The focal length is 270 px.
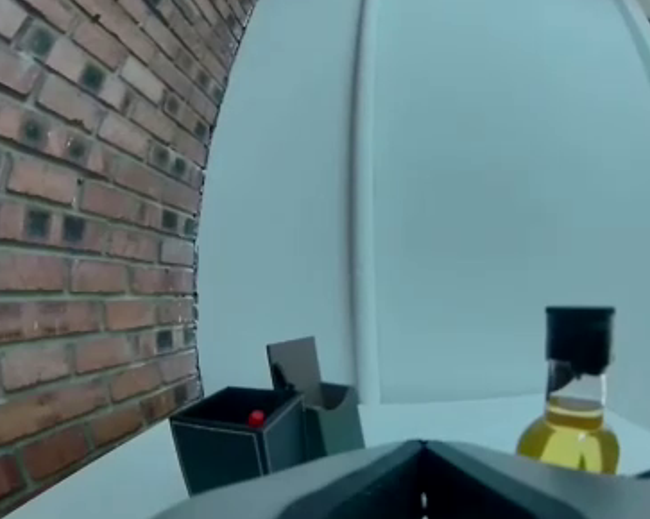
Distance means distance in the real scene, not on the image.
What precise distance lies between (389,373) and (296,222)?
360mm

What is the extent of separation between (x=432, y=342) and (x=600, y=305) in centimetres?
39.2

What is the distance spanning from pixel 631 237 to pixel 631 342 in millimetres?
254

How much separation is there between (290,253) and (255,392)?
1.148ft

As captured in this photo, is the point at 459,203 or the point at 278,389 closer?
the point at 278,389

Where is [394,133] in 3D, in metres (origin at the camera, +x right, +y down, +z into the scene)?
(0.137, -0.276, 0.557)

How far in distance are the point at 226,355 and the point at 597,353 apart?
0.639 m

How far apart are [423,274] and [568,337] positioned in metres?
0.424

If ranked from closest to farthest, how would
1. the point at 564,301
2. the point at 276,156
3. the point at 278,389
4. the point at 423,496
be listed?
the point at 423,496, the point at 278,389, the point at 564,301, the point at 276,156

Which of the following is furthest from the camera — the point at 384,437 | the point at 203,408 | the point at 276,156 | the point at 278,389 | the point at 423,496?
the point at 276,156

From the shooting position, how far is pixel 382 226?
532 mm

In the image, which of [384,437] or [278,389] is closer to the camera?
[278,389]

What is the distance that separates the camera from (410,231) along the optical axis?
515 mm

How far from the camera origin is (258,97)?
2.199ft

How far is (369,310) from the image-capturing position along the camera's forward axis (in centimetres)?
49.5

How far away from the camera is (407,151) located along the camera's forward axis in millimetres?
543

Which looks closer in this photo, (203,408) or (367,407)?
(203,408)

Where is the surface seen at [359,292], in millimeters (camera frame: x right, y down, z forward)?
(62, 61, 504)

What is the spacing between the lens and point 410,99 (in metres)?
0.561

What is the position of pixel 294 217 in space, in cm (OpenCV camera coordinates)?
(-6.4, -8.7, 58.4)

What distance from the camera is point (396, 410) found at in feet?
1.398

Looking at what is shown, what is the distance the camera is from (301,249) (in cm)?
56.8

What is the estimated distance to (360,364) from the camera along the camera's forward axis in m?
0.482
